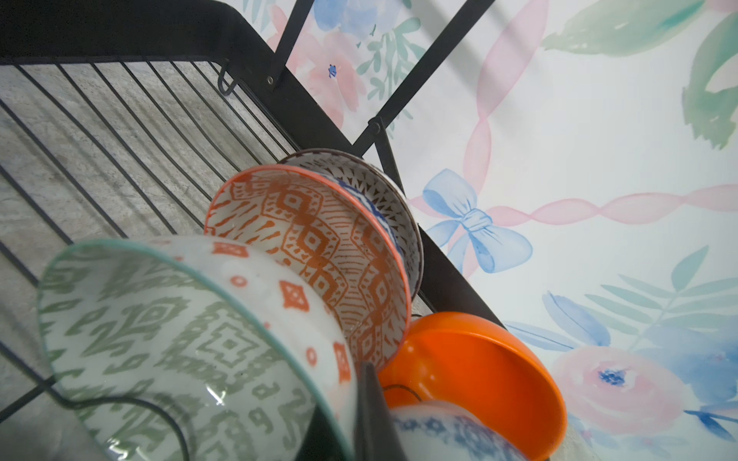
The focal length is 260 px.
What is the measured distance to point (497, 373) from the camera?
18.1 centimetres

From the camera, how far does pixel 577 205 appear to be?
264 millimetres

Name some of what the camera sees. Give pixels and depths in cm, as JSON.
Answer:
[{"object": "dark-patterned bowl", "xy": [383, 187], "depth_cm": 13.8}]

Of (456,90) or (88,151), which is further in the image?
(456,90)

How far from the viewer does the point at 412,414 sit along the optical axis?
75 millimetres

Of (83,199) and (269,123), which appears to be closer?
(83,199)

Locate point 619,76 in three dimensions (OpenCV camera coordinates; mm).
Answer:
(221, -119, 213)

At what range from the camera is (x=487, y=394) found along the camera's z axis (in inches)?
7.45

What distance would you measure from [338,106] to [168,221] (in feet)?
0.772

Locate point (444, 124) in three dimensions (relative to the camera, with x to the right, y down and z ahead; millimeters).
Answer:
(102, -111, 287)

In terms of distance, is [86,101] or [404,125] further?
[404,125]

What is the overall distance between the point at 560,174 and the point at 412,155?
0.152 metres

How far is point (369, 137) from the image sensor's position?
0.225m

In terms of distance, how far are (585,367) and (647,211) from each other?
0.676 feet

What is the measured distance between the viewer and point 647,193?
0.236 m

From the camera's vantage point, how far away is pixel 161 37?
198 millimetres

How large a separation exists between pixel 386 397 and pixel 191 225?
0.167 meters

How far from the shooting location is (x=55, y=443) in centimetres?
10.8
